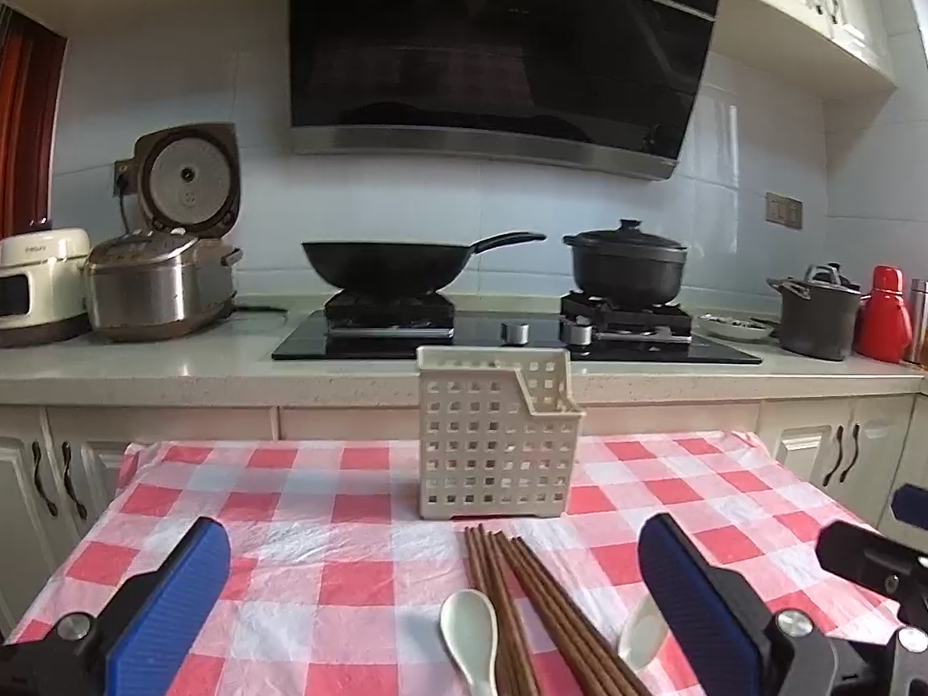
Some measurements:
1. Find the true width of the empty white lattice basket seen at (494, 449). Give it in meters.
0.144 m
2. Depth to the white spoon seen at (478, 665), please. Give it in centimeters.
26.6 cm
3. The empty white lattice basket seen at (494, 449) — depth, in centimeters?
43.5 cm
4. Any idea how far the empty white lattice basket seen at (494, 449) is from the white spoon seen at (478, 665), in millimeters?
205 mm
